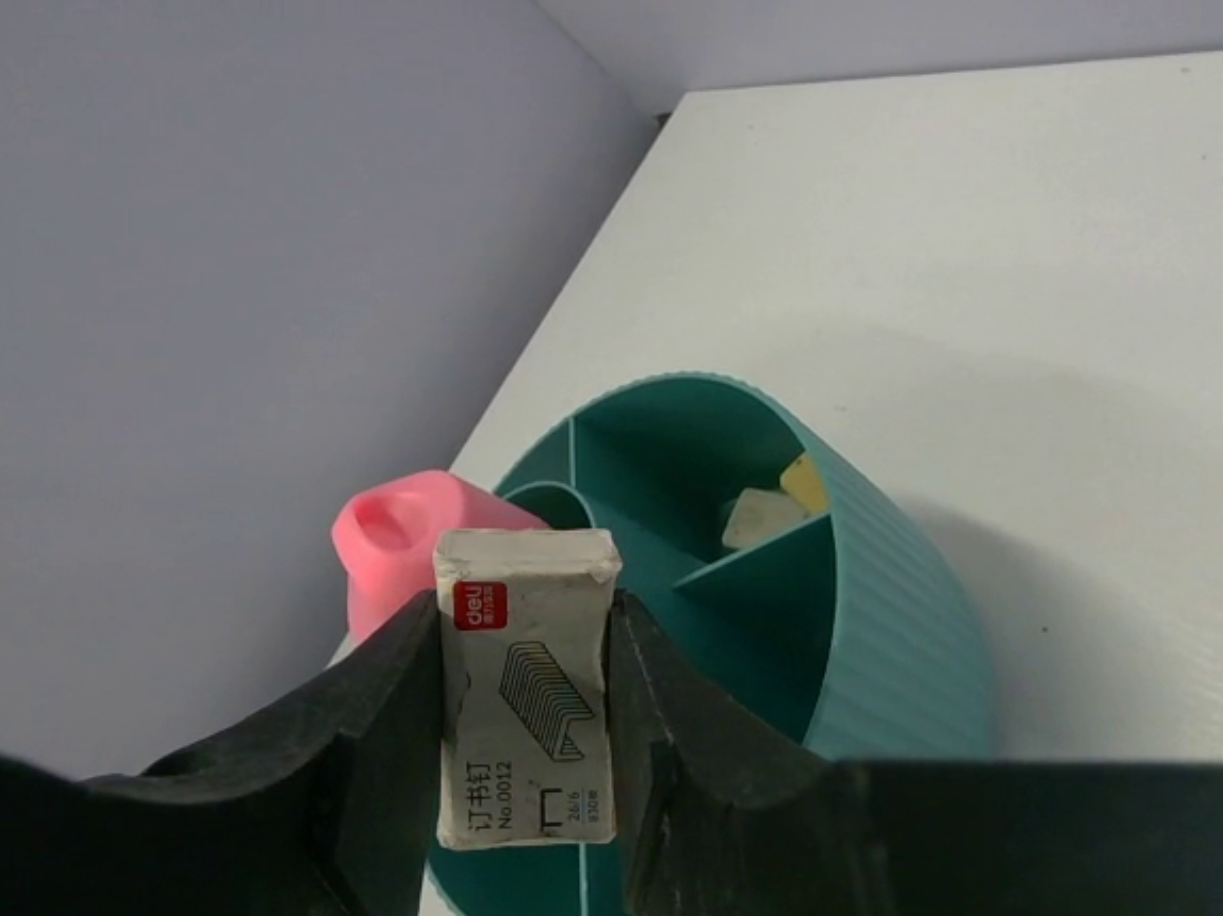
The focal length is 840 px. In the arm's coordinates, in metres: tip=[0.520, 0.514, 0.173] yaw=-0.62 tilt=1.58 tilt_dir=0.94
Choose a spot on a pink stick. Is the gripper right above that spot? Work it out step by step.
Pink stick: at (393, 550)
Going straight down, the gripper lands at: (527, 612)
Gap right in the image ≈ -0.024 m
Gap up in the image ≈ 0.018 m
Image right, in the arm's axes = (cos(yaw), sin(yaw)) = (cos(-0.62), sin(-0.62)) = (0.814, -0.581)
Image up, in the arm's axes = (-sin(yaw), cos(yaw)) = (0.581, 0.814)
Move = gap right × image right + gap up × image up = -0.024 × (0.814, -0.581) + 0.018 × (0.581, 0.814) = (-0.009, 0.029) m
Target = tip + move = (0.520, 0.514) + (-0.009, 0.029) = (0.511, 0.543) m
Length of the move = √((-0.009)² + 0.029²) = 0.030 m
Lined up (within 0.02 m)? 0.030 ≥ 0.02, so no
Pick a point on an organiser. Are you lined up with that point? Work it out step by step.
Organiser: at (904, 618)
Going straight down, the gripper lands at: (527, 612)
Gap right in the image ≈ 0.038 m
Gap up in the image ≈ 0.015 m
Image right, in the arm's axes = (cos(yaw), sin(yaw)) = (cos(-0.62), sin(-0.62)) = (0.814, -0.581)
Image up, in the arm's axes = (-sin(yaw), cos(yaw)) = (0.581, 0.814)
Move = gap right × image right + gap up × image up = 0.038 × (0.814, -0.581) + 0.015 × (0.581, 0.814) = (0.040, -0.010) m
Target = tip + move = (0.520, 0.514) + (0.040, -0.010) = (0.560, 0.504) m
Length of the move = √(0.040² + (-0.010)²) = 0.041 m
Lined up (within 0.02 m)? 0.041 ≥ 0.02, so no
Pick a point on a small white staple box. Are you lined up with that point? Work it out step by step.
Small white staple box: at (525, 687)
Going straight down, the gripper lands at: (527, 612)
Gap right in the image ≈ 0.004 m
Gap up in the image ≈ -0.018 m
Image right, in the arm's axes = (cos(yaw), sin(yaw)) = (cos(-0.62), sin(-0.62)) = (0.814, -0.581)
Image up, in the arm's axes = (-sin(yaw), cos(yaw)) = (0.581, 0.814)
Move = gap right × image right + gap up × image up = 0.004 × (0.814, -0.581) + (-0.018) × (0.581, 0.814) = (-0.007, -0.017) m
Target = tip + move = (0.520, 0.514) + (-0.007, -0.017) = (0.513, 0.497) m
Length of the move = √((-0.007)² + (-0.017)²) = 0.018 m
Lined up (within 0.02 m)? 0.018 < 0.02, so yes
